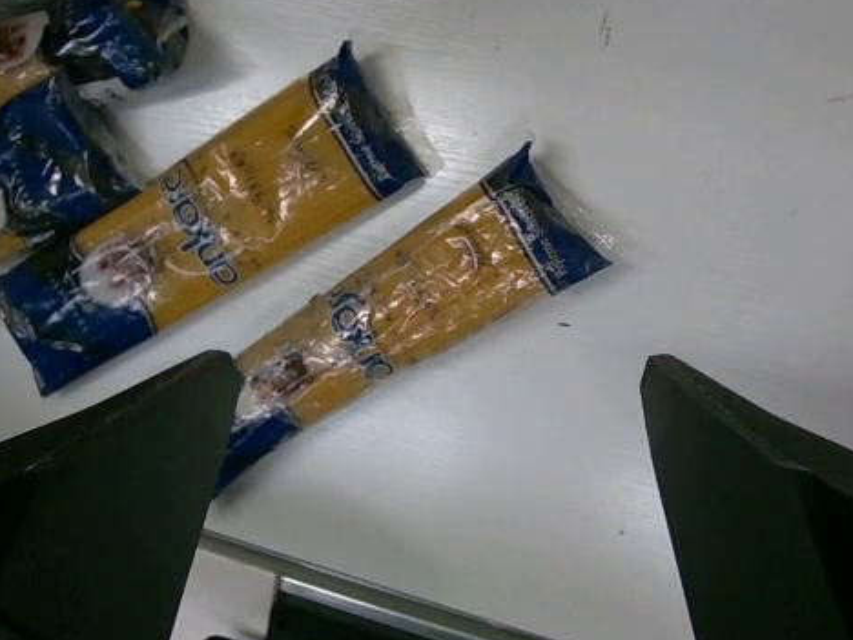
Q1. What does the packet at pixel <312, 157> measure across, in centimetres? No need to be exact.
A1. 8 centimetres

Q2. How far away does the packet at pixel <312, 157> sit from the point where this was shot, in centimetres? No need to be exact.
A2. 39 centimetres

